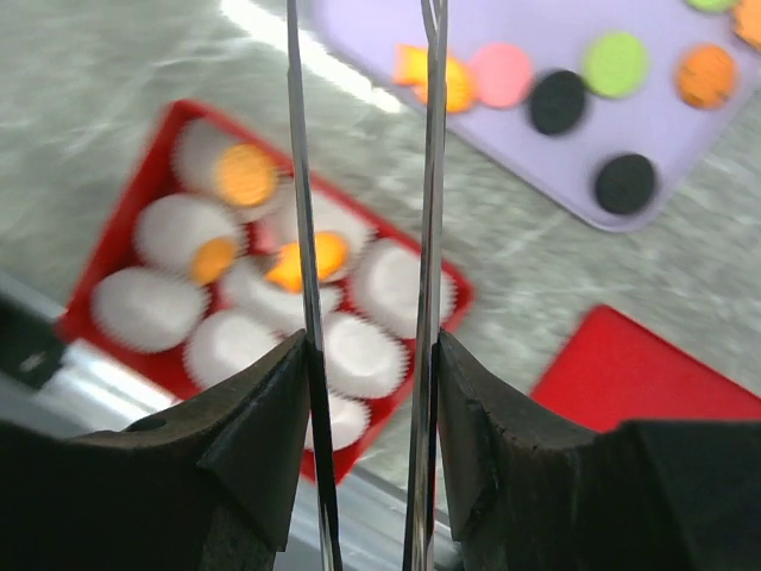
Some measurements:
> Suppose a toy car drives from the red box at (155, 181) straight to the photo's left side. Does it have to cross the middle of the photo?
No
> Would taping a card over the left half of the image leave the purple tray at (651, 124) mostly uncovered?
Yes
